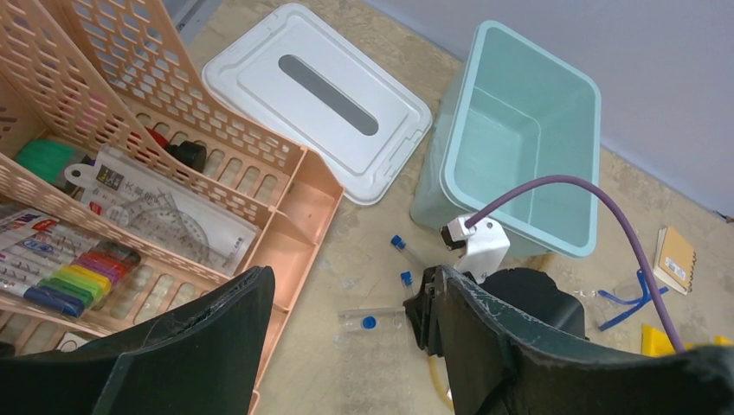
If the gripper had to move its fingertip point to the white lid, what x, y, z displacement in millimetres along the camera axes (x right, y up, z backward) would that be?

(-105, 215, -372)

